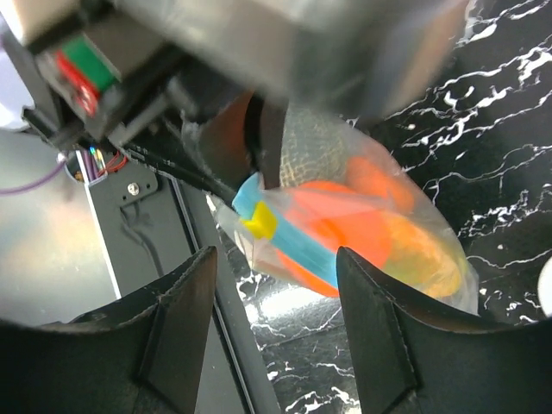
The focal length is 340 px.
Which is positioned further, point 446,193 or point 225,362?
point 225,362

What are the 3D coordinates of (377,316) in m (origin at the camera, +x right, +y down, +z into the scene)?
(0.026, 0.028, 0.088)

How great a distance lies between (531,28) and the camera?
0.344 meters

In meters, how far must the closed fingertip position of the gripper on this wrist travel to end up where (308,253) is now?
0.015

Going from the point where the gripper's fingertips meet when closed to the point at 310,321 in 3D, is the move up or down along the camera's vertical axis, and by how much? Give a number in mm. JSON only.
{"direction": "down", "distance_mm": 109}

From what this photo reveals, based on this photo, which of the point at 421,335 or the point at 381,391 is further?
the point at 381,391

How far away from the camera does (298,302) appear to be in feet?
1.296

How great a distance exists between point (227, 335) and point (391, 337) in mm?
375

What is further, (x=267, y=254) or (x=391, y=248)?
(x=391, y=248)

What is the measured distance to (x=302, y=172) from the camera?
231 mm

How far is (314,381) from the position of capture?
0.387 m

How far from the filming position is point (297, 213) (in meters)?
0.153

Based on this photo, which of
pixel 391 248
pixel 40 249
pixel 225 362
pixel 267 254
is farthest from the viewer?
pixel 40 249

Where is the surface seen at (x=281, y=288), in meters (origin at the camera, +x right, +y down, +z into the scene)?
(0.003, 0.092, 0.401)

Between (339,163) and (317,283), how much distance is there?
0.354ft

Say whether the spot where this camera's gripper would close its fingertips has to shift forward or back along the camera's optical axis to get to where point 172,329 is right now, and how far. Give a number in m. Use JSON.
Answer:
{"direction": "back", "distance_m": 0.061}

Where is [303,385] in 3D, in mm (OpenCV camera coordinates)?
(28, 203, 390)

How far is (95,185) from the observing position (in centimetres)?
47.1

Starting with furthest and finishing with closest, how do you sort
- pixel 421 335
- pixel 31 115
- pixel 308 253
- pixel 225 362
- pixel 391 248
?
pixel 225 362 → pixel 391 248 → pixel 308 253 → pixel 31 115 → pixel 421 335

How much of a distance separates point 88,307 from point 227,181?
1.514 ft

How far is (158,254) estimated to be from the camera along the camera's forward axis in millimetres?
443

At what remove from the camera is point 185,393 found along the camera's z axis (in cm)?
10.1

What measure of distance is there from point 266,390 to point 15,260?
1.390ft

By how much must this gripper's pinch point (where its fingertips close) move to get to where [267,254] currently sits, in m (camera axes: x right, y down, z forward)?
(-0.004, 0.003, 0.022)

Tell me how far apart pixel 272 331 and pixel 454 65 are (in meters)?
0.362

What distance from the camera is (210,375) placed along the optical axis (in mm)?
417

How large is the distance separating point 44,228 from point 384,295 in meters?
0.556
